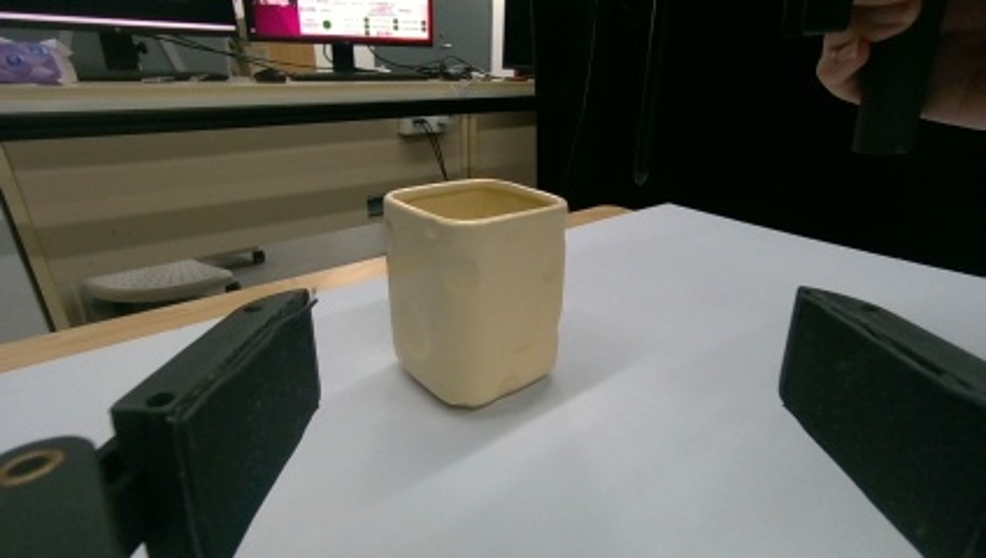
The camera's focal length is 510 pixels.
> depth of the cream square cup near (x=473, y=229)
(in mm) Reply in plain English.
It's about 232 mm away.
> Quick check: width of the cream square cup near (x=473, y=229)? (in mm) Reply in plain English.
It's about 96 mm across.
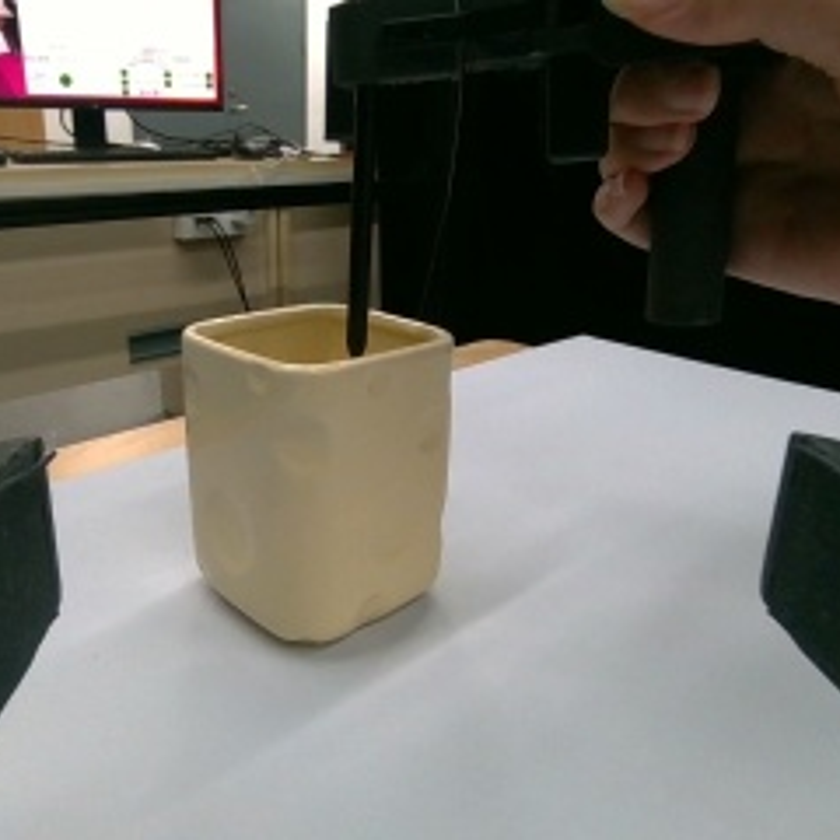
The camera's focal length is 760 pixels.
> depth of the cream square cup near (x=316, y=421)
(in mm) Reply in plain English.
It's about 242 mm away.
